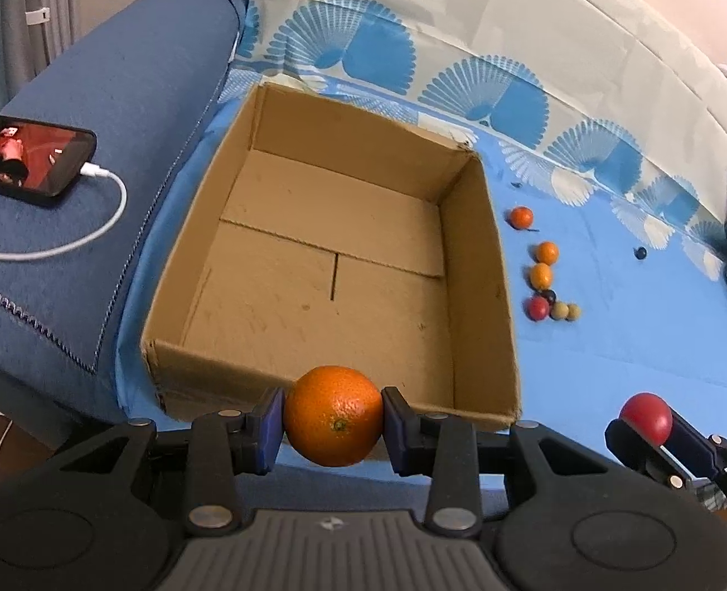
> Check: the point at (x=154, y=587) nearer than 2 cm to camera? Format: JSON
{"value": false}
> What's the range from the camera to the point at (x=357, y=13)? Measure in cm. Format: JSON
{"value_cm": 57.6}
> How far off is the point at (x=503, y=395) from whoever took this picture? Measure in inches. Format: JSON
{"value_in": 12.5}
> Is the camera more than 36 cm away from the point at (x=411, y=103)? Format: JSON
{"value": true}
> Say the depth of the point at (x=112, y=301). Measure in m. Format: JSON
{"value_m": 0.311}
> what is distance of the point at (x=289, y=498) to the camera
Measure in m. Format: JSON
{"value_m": 0.337}
